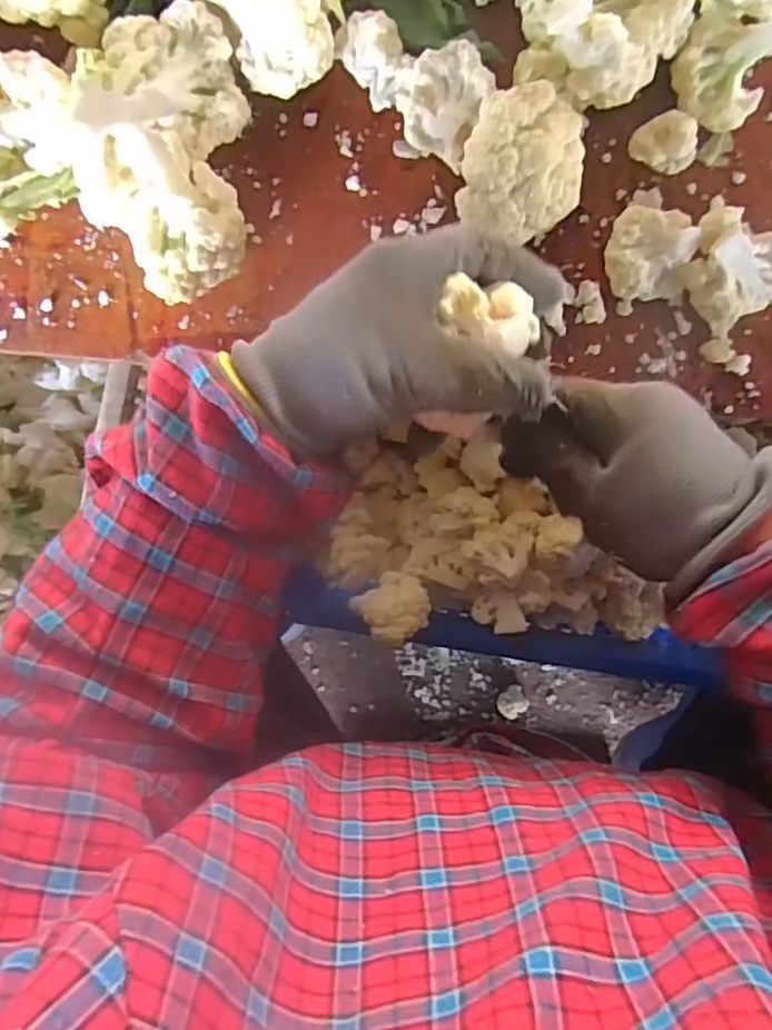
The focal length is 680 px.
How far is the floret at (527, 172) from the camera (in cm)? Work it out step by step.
Edge pixels: (523, 83), (523, 244)
True size ≈ 8.5 cm
Apparent size = 244 - 83 = 161 px
Distance = focal length × true size / apparent size = 680 × 8.5 / 161 = 35.9 cm
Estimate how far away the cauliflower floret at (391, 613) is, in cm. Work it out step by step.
Edge pixels: (370, 632), (426, 588)
True size ≈ 5.1 cm
Apparent size = √((426 - 370)² + (632 - 588)²) = 71 px
Distance = focal length × true size / apparent size = 680 × 5.1 / 71 = 48.8 cm
